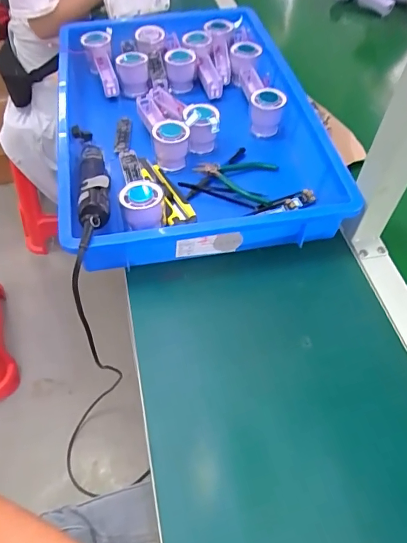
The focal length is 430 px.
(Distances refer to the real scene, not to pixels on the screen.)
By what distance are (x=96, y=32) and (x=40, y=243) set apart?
3.108 ft

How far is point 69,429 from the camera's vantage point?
1.199 metres

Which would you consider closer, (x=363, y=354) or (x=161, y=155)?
(x=363, y=354)

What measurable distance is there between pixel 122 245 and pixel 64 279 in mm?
1189

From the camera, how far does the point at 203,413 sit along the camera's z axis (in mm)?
527

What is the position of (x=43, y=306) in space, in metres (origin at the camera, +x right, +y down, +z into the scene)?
(-0.617, 0.136, 1.636)

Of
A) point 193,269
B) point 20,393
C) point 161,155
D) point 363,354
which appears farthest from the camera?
point 20,393

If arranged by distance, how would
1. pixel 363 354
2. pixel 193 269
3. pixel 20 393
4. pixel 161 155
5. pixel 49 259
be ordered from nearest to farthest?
pixel 363 354 → pixel 193 269 → pixel 161 155 → pixel 20 393 → pixel 49 259

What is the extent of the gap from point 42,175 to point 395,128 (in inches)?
44.14

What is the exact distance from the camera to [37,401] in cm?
122.2

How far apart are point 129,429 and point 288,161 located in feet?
2.804

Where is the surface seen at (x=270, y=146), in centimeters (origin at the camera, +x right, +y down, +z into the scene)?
(11.0, -20.8, 71.8)

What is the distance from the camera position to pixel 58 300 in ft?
5.356

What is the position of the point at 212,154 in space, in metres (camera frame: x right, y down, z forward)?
(0.014, -0.188, 0.693)

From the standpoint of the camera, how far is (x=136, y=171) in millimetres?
623

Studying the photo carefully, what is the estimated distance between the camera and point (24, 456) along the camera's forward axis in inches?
46.93

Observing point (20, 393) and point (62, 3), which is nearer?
point (62, 3)

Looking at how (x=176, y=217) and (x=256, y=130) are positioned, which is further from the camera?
(x=256, y=130)

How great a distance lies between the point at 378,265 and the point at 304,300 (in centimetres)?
11.5

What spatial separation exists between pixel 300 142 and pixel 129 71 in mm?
328

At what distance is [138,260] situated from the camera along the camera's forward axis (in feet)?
1.779

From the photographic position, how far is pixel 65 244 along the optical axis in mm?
486

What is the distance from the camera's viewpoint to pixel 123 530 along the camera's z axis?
509 mm
